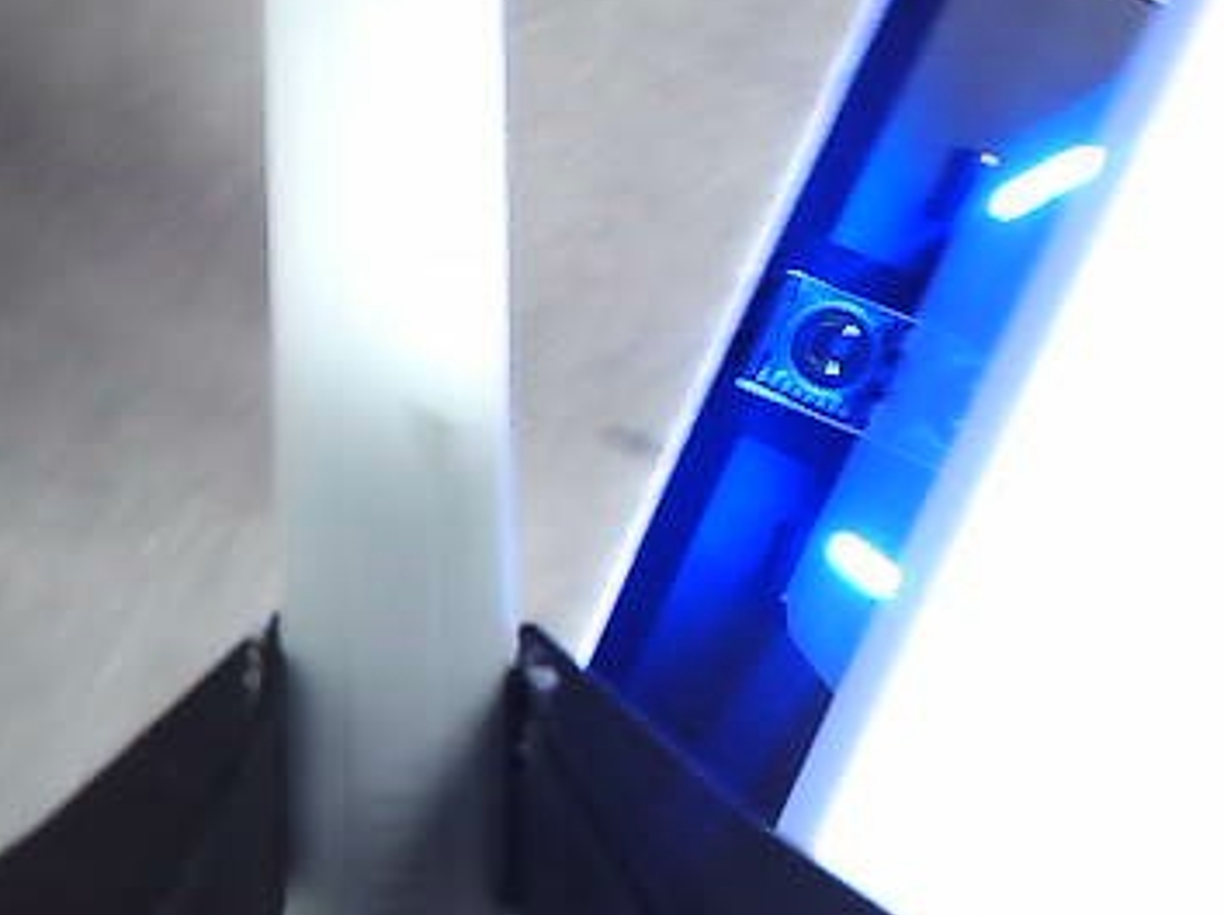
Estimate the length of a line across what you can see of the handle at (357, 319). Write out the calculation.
True size ≈ 1.7 cm
Opposite edges: (271, 322), (506, 316)
Size in pixels = sqrt((506 - 271)^2 + (322 - 316)^2) = 235 px
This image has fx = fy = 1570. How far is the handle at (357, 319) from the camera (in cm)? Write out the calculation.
Distance from the camera = focal length * true size / size in pixels = 1570 * 1.7 / 235 = 11.4 cm
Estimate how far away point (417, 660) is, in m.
0.11
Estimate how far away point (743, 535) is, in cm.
90.3
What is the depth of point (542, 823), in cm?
10.9
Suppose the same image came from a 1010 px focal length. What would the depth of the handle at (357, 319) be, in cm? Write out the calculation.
Distance from the camera = focal length * true size / size in pixels = 1010 * 1.7 / 235 = 7.3 cm
